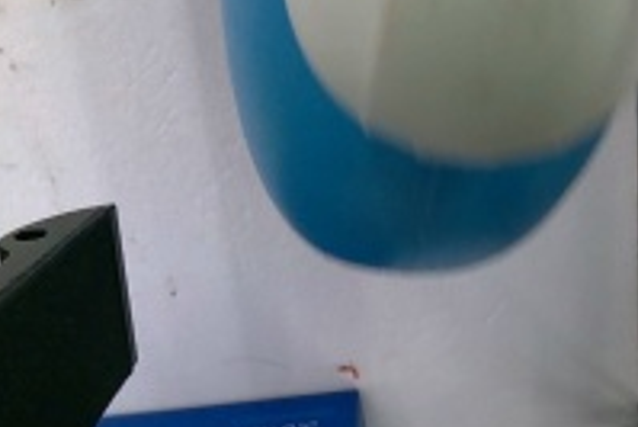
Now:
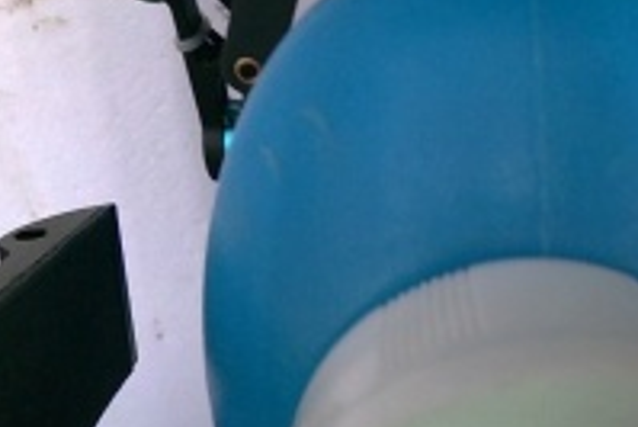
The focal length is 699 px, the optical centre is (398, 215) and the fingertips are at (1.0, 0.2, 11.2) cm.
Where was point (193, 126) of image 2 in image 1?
[204, 92]
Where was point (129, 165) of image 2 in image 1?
[143, 131]
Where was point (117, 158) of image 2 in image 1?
[131, 125]
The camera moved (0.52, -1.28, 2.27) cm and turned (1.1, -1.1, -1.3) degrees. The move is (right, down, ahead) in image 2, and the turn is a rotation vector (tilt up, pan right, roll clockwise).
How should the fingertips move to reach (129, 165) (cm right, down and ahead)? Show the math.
Same point in image 1: (143, 131)
Lens distortion: small
Without the rotation = (143, 131) rotated by (-1.1, 1.1, 1.3) degrees = (160, 140)
Parallax in x = 160 - 129 = 31 px
Pixels from centre = 160 - 398 = -238 px
Depth = (focal length · move right - pixels from centre · move ahead) / parallax = (699 · 0.52 - (-238) · 2.27) / 31 = (363.48 - (-540.26)) / 31 = 903.74 / 31 = 29.2 cm
Right of the camera = (x - centre x) · depth / focal length = (129 - 398) · 29.2 / 699 = -11.2 cm
Down from the camera = (y - centre y) · depth / focal length = (165 - 215) · 29.2 / 699 = -2.1 cm
Offset = (right, down, depth) - fingertips = (-11.2, -2.1, 29.2) - (1.0, 0.2, 11.2) = (-12.2, -2.3, 18.0) cm
If I closed now, would that point be between the fingertips? no
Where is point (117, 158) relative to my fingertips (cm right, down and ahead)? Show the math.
Same point in image 1: (131, 125)
Lens distortion: small
Without the rotation = (131, 125) rotated by (-1.1, 1.1, 1.3) degrees = (149, 133)
Parallax in x = 149 - 117 = 32 px
Pixels from centre = 149 - 398 = -249 px
Depth = (focal length · move right - pixels from centre · move ahead) / parallax = (699 · 0.52 - (-249) · 2.27) / 32 = (363.48 - (-565.23)) / 32 = 928.71 / 32 = 29.0 cm
Right of the camera = (x - centre x) · depth / focal length = (117 - 398) · 29.0 / 699 = -11.7 cm
Down from the camera = (y - centre y) · depth / focal length = (158 - 215) · 29.0 / 699 = -2.4 cm
Offset = (right, down, depth) - fingertips = (-11.7, -2.4, 29.0) - (1.0, 0.2, 11.2) = (-12.7, -2.6, 17.8) cm
If I closed now, would that point be between the fingertips? no
